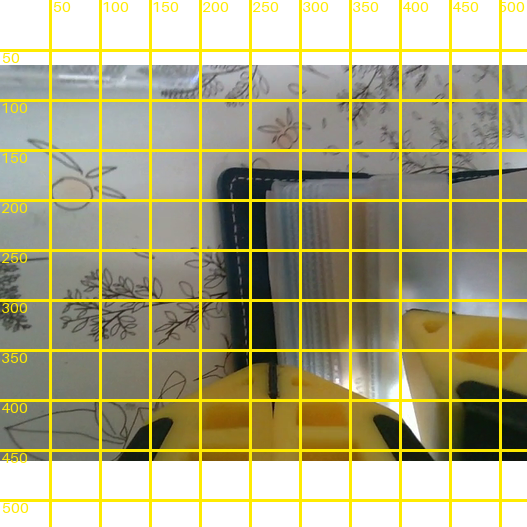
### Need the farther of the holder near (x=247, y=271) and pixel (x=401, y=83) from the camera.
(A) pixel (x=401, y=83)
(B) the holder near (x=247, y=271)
(A)

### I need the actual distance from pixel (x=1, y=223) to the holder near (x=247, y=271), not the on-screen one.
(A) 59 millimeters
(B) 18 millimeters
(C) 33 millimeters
(A)

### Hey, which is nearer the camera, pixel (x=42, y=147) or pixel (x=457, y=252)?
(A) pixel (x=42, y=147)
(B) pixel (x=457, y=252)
(A)

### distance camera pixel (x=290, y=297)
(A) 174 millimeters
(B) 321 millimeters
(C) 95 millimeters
(C)

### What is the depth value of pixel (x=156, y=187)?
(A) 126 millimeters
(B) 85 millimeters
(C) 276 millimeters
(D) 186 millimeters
(B)

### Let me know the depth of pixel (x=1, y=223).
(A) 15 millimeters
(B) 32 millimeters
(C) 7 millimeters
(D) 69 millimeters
(D)

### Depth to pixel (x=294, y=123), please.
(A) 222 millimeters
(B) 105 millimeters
(B)

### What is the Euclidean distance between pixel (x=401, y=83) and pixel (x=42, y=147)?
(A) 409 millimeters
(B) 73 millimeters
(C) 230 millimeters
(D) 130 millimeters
(D)

